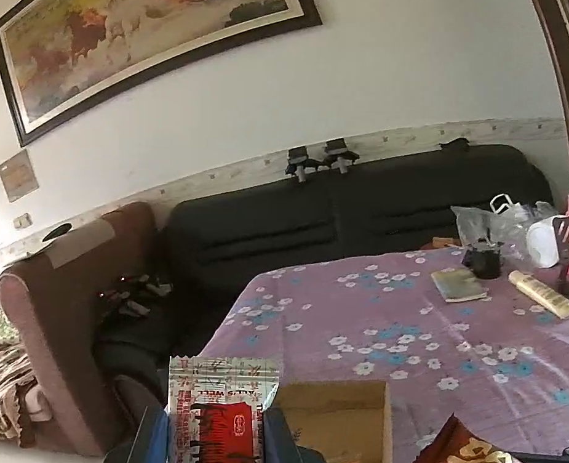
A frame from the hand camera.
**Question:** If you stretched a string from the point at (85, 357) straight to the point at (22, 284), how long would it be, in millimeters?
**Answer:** ~397 mm

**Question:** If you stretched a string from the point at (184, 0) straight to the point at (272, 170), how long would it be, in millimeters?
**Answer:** ~1035 mm

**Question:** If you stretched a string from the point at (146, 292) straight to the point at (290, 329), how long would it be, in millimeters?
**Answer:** ~1069 mm

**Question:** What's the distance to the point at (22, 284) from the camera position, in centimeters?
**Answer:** ~104.9 cm

